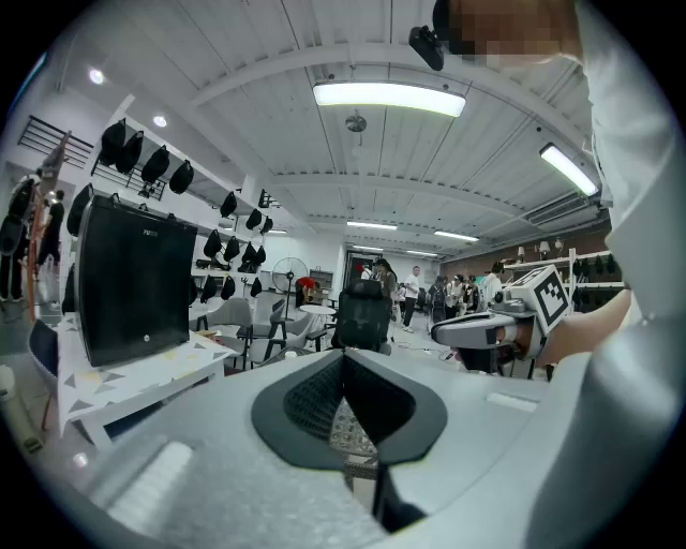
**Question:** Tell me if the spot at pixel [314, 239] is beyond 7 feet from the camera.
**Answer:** Yes

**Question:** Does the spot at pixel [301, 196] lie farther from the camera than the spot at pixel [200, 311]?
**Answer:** Yes

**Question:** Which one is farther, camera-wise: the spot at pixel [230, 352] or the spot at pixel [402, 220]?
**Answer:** My answer is the spot at pixel [402, 220].

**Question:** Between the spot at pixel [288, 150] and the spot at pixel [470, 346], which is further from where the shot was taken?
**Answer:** The spot at pixel [288, 150] lies farther out.

